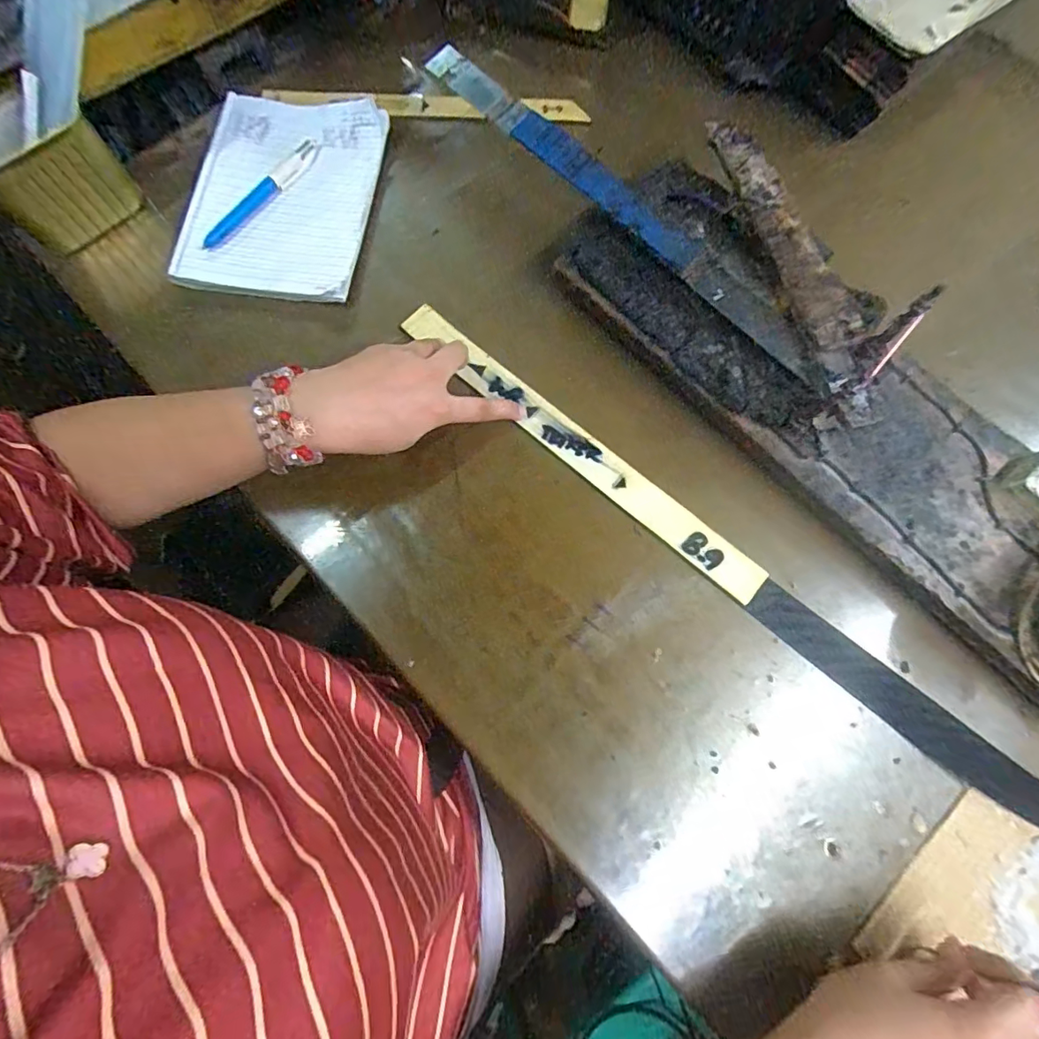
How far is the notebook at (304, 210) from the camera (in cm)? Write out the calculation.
Edges: (303, 105), (258, 296)
Real size ~ 18.2 cm
Size in the image = sqrt((303 - 258)**2 + (296 - 105)**2) = 196 px
Focal length ~ 510 px
Distance = focal length * real size / size in the image = 510 * 18.2 / 196 = 47.4 cm
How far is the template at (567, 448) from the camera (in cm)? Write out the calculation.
Edges: (408, 315), (757, 590)
Real size ~ 35.8 cm
Size in the image = sqrt((757 - 408)**2 + (590 - 315)**2) = 444 px
Distance = focal length * real size / size in the image = 510 * 35.8 / 444 = 41.1 cm
